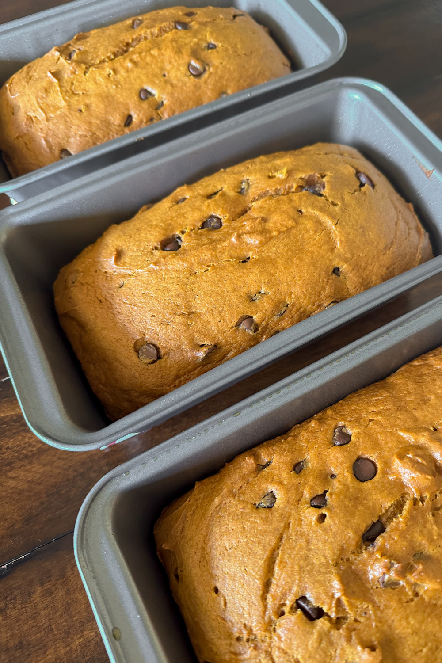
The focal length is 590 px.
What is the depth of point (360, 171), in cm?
27.0
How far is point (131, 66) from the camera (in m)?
0.290
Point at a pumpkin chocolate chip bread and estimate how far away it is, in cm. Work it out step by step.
Location: (229, 268)
Opposite edges: (73, 343), (394, 192)
Size in pixels = sqrt((394 - 73)**2 + (343 - 192)**2) = 355 px
Actual size ~ 15.0 cm
Depth = focal length * actual size / size in pixels = 590 * 15.0 / 355 = 24.9 cm
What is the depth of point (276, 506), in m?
0.204
